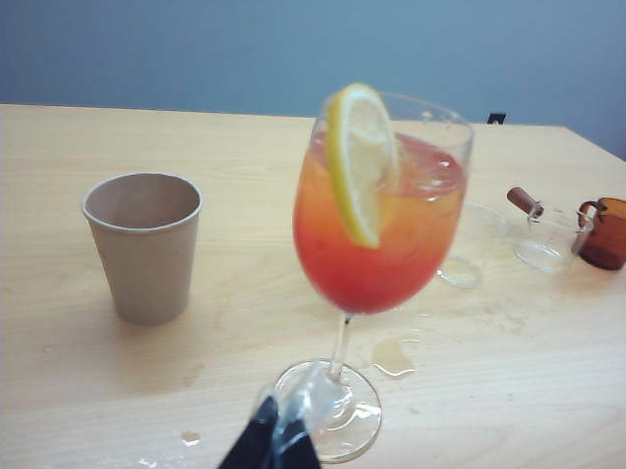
(1) Between the point at (130, 321) and the point at (198, 402), what's closest to the camera?
Solution: The point at (198, 402).
(2) closer to camera: the point at (354, 171) or the small puddle @ (393, 354)?
Solution: The point at (354, 171).
(3) For my depth test, please say which of the point at (212, 290) and the paper cup @ (146, 243) is the farther object.
Solution: The point at (212, 290).
(4) depth from camera for the lemon slice @ (359, 164)
Solution: About 6.4 inches.
